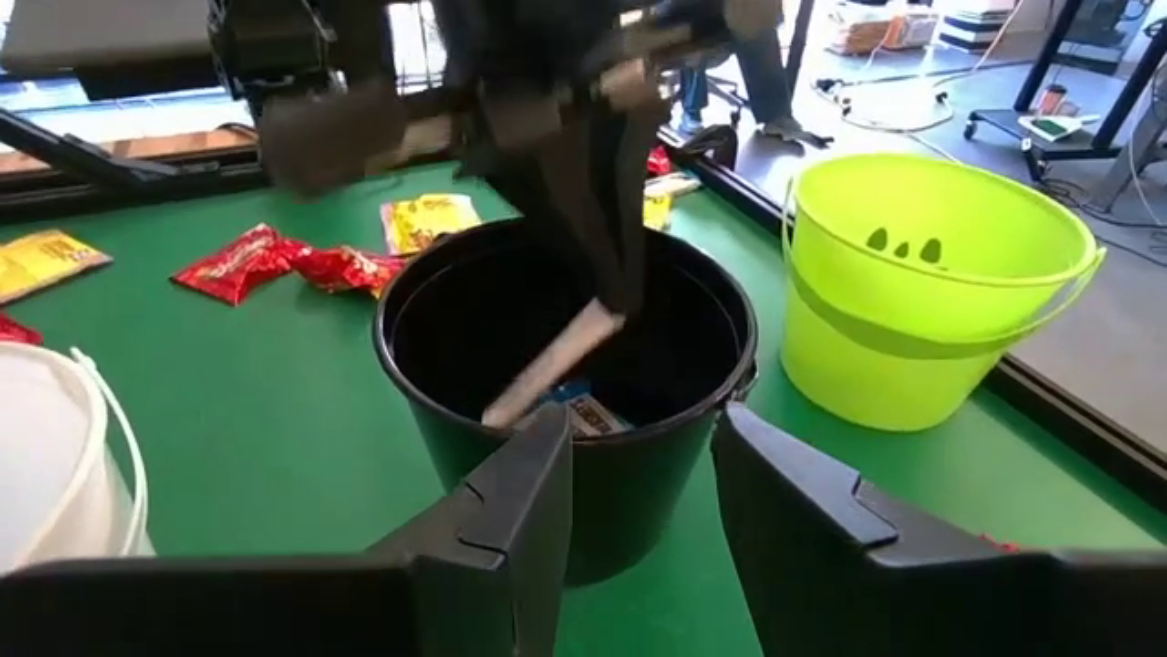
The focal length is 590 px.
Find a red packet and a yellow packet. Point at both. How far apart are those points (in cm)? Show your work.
Red packet: at (248, 261), depth ≈ 43.5 cm
Yellow packet: at (434, 216), depth ≈ 50.4 cm
Gap across the image ≈ 12.8 cm
Depth gap = 50.4 - 43.5 = 6.9 cm
Total distance = √(gap across the image² + depth gap²) = √(12.8² + 6.9²) = 14.5 cm
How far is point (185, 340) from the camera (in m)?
0.378
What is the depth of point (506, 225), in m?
0.280
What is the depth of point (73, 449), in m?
0.203
